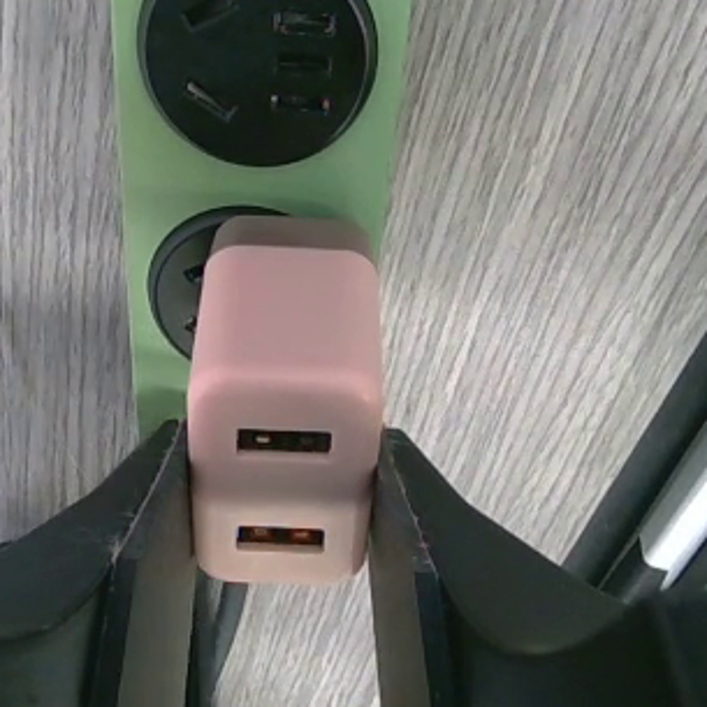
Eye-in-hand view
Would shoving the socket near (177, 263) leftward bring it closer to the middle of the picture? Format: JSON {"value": "no"}
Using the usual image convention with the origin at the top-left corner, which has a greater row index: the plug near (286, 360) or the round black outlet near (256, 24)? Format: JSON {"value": "the plug"}
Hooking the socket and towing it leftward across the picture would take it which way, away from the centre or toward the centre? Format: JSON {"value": "away from the centre"}
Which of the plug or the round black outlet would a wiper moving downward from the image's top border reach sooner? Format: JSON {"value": "the round black outlet"}
